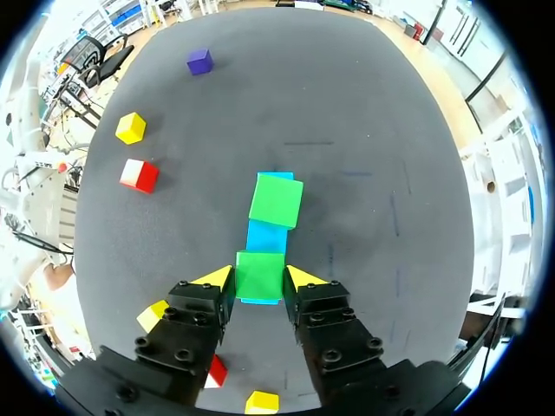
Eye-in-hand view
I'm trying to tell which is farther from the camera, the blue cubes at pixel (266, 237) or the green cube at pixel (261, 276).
blue cubes
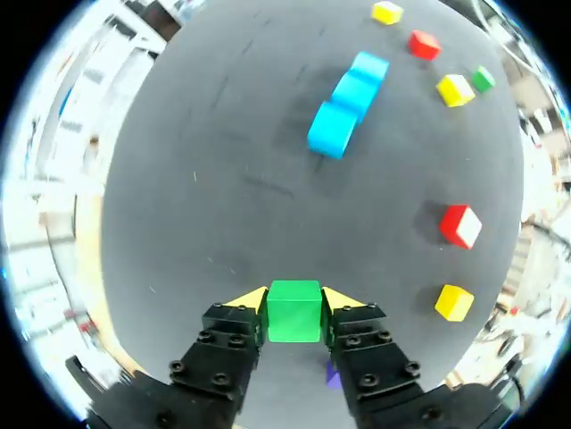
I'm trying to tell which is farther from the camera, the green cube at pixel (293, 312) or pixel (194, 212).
pixel (194, 212)
